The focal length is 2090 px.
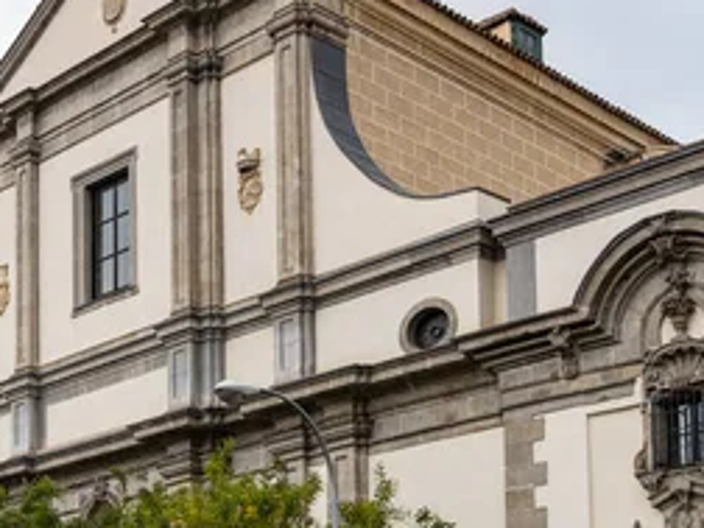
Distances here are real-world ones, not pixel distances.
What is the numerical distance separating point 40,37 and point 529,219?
1219 cm

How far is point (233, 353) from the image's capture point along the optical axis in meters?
28.9

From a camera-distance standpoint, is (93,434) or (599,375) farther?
(93,434)

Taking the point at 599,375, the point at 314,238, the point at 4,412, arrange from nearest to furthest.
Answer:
the point at 599,375 → the point at 314,238 → the point at 4,412

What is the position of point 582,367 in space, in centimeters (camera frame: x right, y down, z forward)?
(255, 115, 2350)

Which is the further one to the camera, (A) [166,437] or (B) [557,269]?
(A) [166,437]

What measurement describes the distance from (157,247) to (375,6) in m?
4.69

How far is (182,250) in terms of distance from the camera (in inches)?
1164

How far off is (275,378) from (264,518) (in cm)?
481

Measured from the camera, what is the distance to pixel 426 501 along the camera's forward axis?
25.4m

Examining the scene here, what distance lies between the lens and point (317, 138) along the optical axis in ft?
93.0

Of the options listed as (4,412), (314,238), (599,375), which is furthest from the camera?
(4,412)

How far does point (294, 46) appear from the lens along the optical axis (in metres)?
28.7

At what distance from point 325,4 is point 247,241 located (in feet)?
11.4

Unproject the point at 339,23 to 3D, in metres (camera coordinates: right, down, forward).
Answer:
(-0.18, -3.35, 29.18)

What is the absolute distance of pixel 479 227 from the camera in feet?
82.8

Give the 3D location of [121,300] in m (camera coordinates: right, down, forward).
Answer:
(-3.43, 0.54, 30.95)

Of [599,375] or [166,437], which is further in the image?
[166,437]

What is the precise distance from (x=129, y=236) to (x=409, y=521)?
7.93 meters

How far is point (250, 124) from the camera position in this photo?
29.4 metres

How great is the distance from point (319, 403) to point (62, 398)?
6.52m

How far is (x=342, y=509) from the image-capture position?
2374cm

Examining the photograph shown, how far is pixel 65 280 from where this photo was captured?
3229 cm
